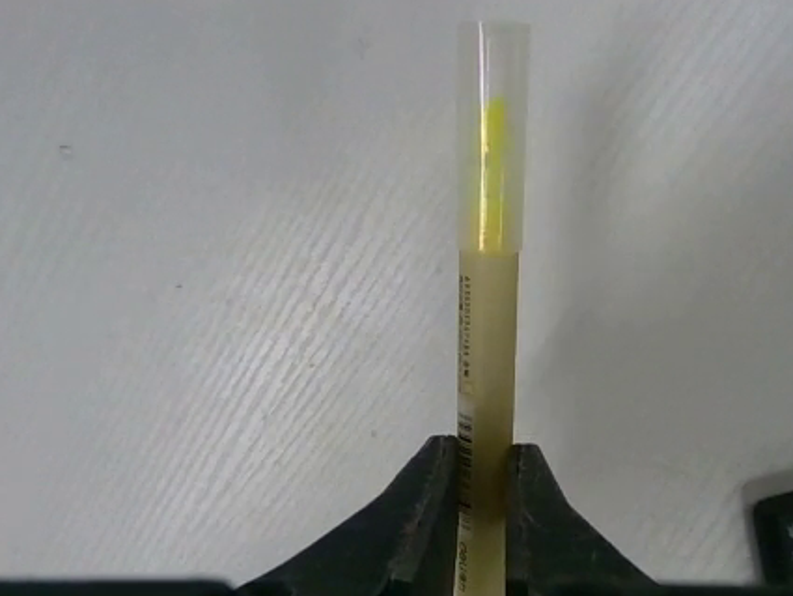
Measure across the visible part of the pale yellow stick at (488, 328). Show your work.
Actual size ≈ 1.1 cm
Edge pixels: (458, 327), (516, 329)
Size in pixels = √((516 - 458)² + (329 - 327)²) = 58 px
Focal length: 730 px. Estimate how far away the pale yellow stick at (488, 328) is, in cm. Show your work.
Distance = focal length × actual size / size in pixels = 730 × 1.1 / 58 = 13.8 cm
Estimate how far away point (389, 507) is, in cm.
10.5
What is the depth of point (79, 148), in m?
0.187
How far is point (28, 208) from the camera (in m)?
0.190
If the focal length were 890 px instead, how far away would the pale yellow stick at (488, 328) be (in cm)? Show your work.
Distance = focal length × actual size / size in pixels = 890 × 1.1 / 58 = 16.9 cm
